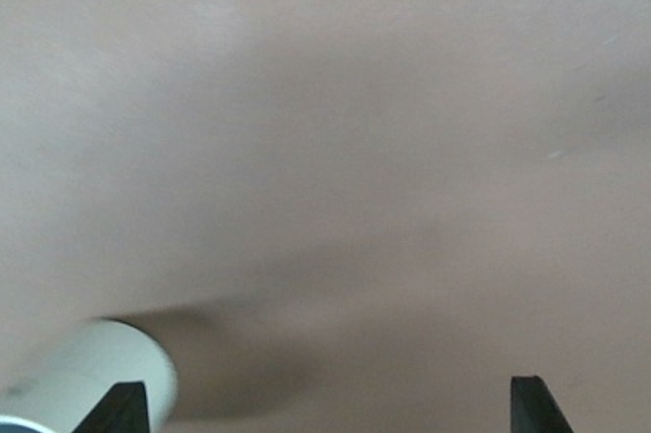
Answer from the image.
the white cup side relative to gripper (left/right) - left
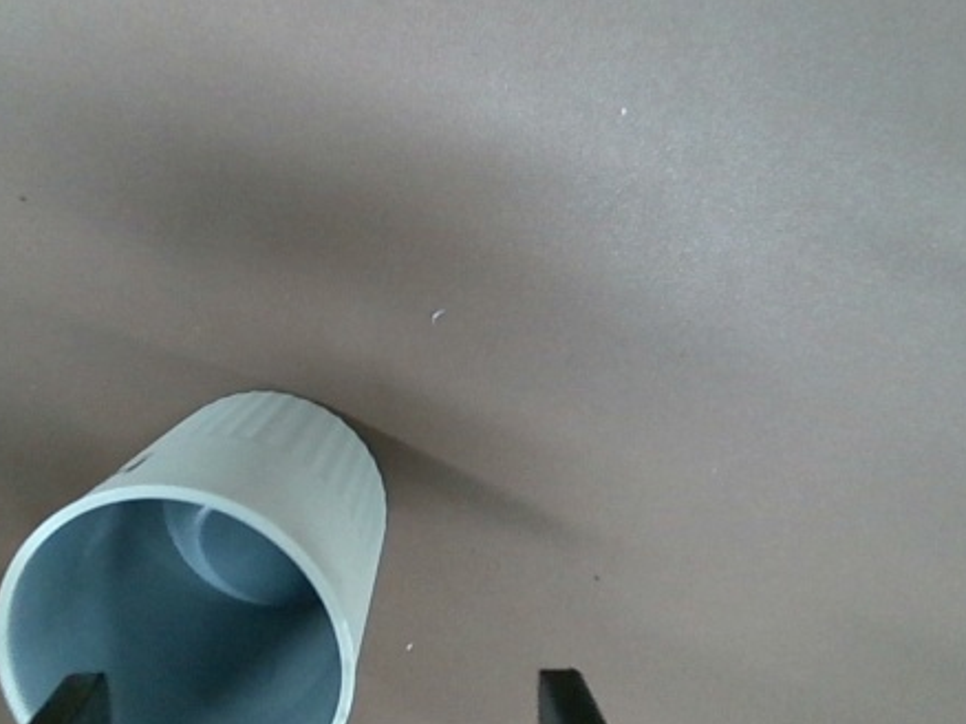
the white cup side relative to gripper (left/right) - left
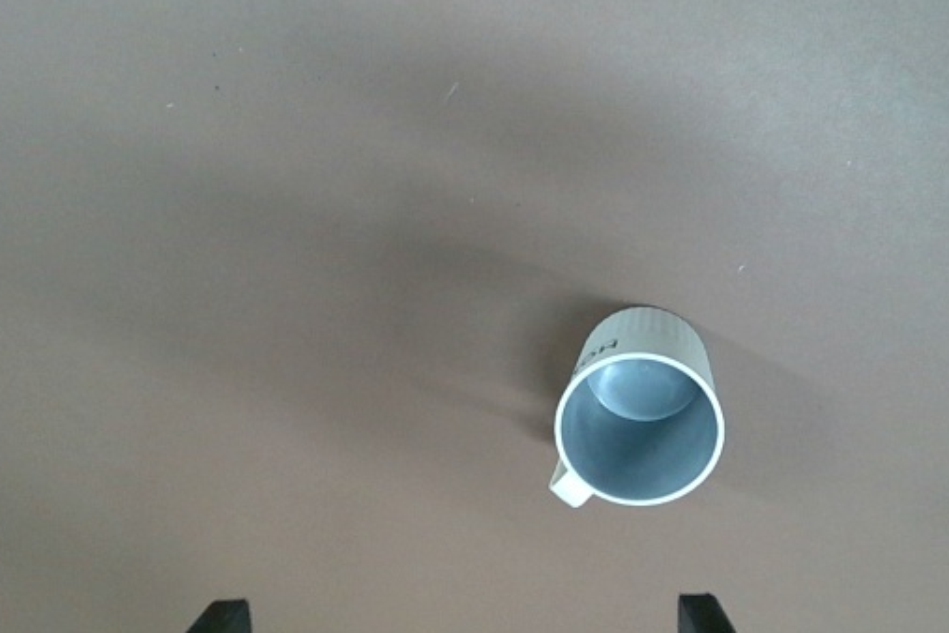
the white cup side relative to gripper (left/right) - right
